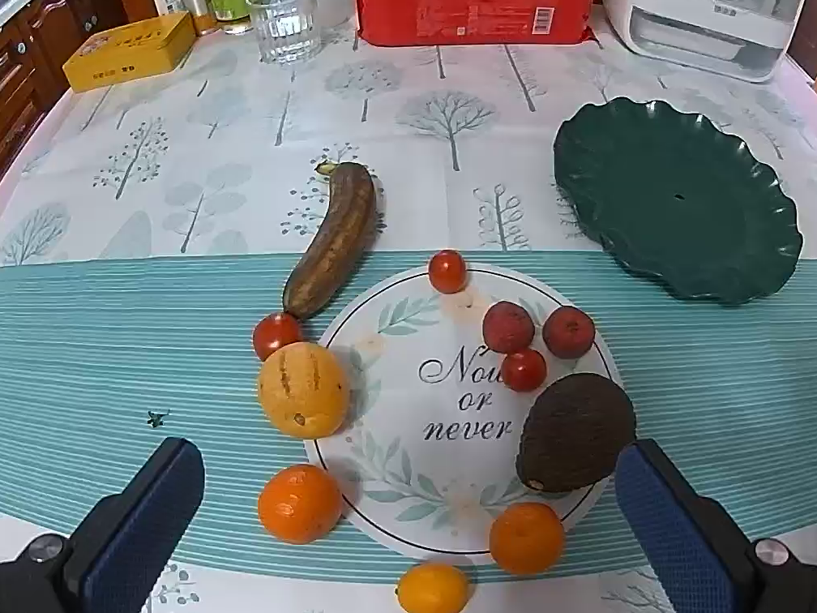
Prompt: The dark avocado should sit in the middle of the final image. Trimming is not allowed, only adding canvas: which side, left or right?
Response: right

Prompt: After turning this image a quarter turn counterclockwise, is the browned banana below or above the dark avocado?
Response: below

